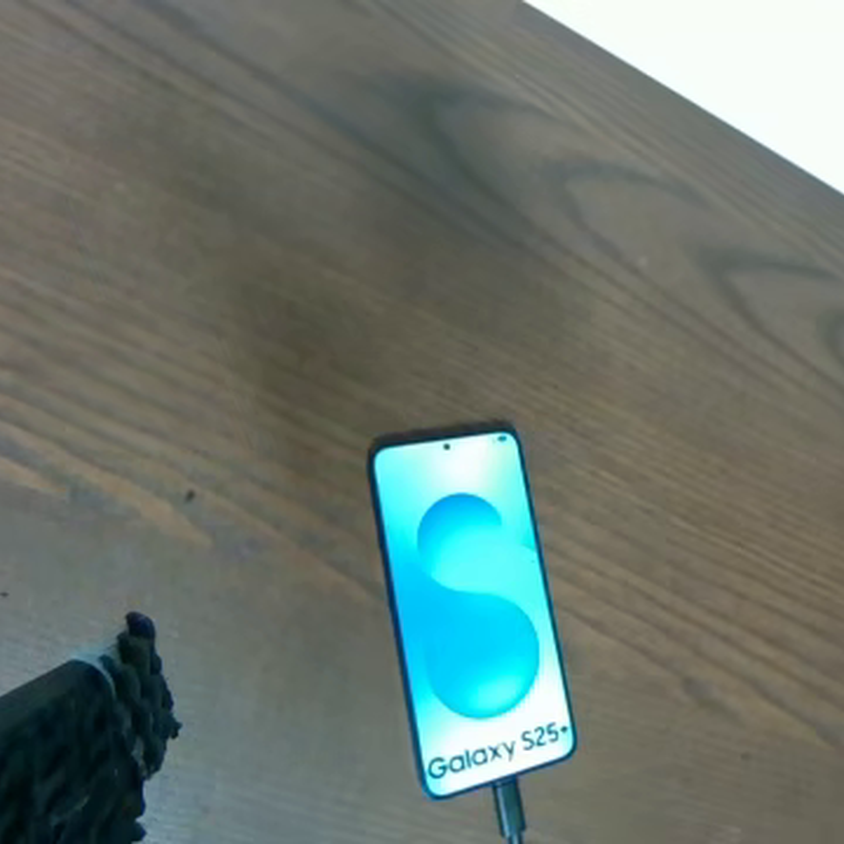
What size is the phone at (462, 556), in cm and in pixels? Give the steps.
Real size ~ 15.9 cm
Edge pixels: (442, 431), (500, 780)
Size in pixels = sqrt((500 - 442)**2 + (780 - 431)**2) = 354 px
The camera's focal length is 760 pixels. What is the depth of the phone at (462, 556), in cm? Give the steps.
Depth = focal length * real size / size in pixels = 760 * 15.9 / 354 = 34.1 cm
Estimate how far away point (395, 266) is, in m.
0.38
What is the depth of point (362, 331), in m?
0.36
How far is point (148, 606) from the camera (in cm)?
30.6
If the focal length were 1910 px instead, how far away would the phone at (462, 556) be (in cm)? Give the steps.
Depth = focal length * real size / size in pixels = 1910 * 15.9 / 354 = 85.8 cm
